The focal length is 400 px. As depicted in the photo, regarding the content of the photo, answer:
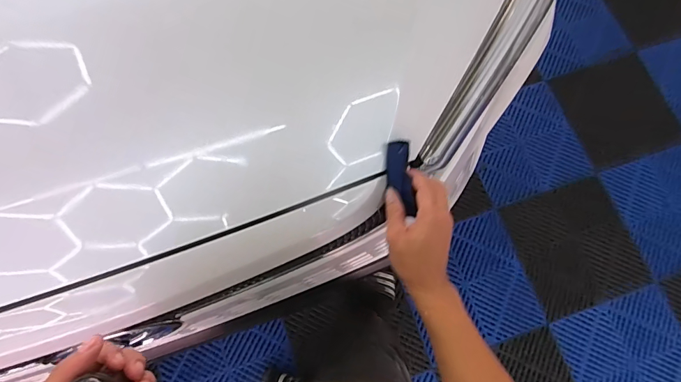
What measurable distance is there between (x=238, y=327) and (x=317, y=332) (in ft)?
1.825

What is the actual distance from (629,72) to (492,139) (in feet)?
1.786

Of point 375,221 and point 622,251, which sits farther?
point 622,251

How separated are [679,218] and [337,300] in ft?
3.745

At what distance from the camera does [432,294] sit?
432 mm

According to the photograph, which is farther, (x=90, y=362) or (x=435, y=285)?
(x=435, y=285)

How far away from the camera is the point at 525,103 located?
143.1 cm

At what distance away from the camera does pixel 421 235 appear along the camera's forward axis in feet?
1.429

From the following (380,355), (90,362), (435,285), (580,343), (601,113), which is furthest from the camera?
(601,113)

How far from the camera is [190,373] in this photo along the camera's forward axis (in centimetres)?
124.2

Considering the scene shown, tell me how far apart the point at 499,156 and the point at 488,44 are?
97.5 centimetres

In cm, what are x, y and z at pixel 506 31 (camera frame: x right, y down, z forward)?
(22.9, -22.0, 55.1)

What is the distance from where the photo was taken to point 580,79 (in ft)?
5.009

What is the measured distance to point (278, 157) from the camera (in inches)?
52.48

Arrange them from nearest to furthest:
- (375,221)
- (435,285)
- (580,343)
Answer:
(435,285) < (375,221) < (580,343)

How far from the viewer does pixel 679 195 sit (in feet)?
4.312

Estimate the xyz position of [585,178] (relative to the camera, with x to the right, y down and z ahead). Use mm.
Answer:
(844, -42, 1380)

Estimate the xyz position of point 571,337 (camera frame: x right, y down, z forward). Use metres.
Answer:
(0.736, 0.466, 1.276)

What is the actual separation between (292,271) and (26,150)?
1.530 metres

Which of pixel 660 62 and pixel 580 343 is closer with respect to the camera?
pixel 580 343

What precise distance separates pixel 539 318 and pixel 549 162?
1.751 feet

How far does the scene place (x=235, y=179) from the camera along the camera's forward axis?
138.9 cm

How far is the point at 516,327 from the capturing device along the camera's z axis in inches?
49.65
